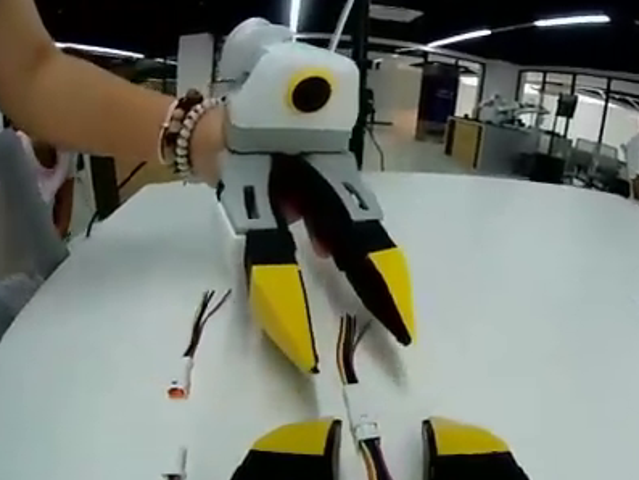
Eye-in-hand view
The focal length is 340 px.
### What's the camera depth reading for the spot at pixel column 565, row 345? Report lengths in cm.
18.1 centimetres

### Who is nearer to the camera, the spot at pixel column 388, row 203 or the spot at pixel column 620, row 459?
The spot at pixel column 620, row 459

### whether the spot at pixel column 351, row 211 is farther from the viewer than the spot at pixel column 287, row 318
Yes

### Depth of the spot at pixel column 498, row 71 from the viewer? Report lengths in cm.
521.7 centimetres

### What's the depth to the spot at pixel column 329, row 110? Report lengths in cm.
18.7 centimetres

